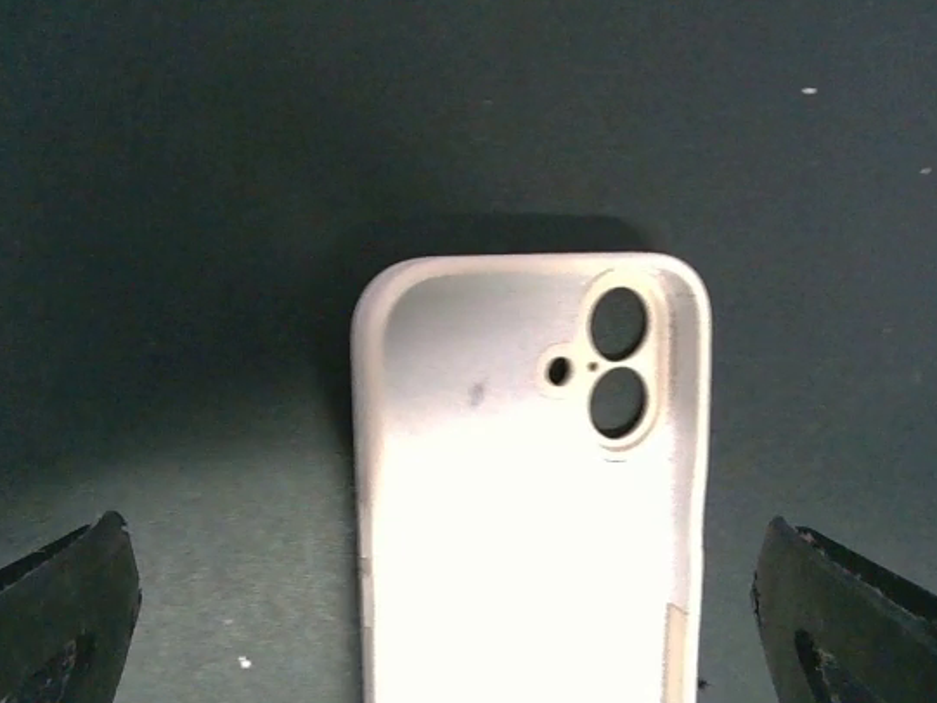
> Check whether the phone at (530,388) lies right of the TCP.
Yep.
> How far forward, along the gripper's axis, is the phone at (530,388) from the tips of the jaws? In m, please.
Roughly 0.051 m.
